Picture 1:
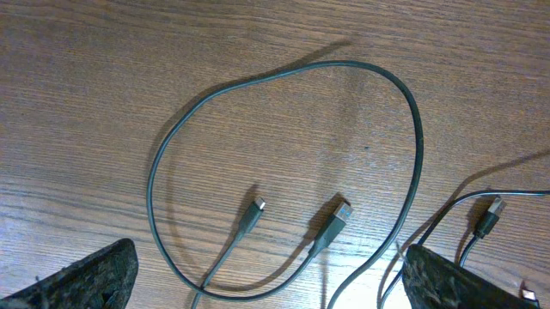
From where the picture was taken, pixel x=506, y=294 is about 0.062 metres away.
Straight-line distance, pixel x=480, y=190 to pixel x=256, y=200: 0.181 metres.
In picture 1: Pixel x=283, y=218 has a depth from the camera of 0.227 metres.
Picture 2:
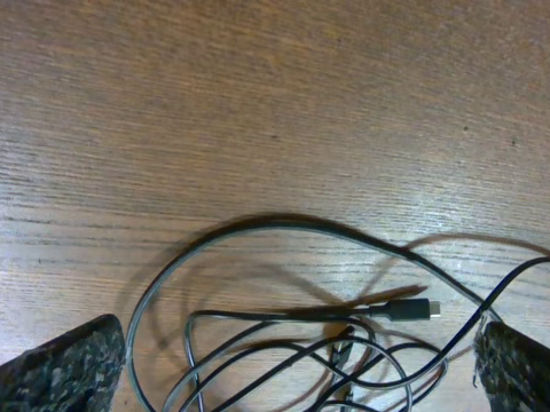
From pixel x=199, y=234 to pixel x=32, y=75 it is 0.087 metres.
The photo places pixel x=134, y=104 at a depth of 0.146 metres.
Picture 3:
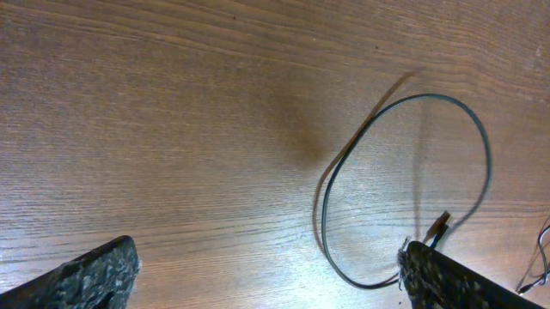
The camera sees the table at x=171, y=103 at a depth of 0.200 metres.
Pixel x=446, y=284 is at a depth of 0.074 metres.
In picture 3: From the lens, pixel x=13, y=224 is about 0.192 metres away.
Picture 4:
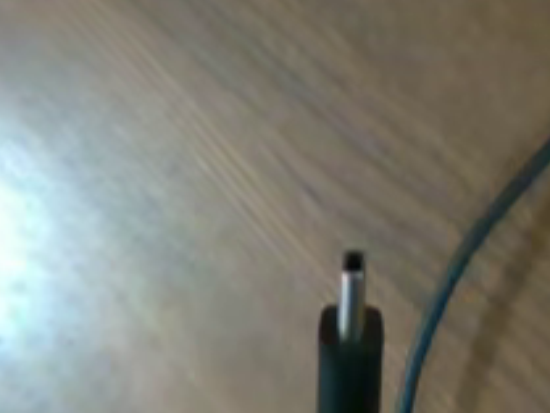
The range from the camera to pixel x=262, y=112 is 0.236 metres.
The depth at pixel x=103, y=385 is 0.249 metres.
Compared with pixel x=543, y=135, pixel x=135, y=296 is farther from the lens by 0.047 metres.
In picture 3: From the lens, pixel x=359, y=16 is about 0.225 metres away.
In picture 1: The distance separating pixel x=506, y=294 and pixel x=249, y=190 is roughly 0.178 metres.
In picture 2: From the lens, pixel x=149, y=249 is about 0.180 metres away.
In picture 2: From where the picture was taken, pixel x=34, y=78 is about 0.139 metres away.
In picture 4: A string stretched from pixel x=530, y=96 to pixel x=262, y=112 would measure 0.073 metres.
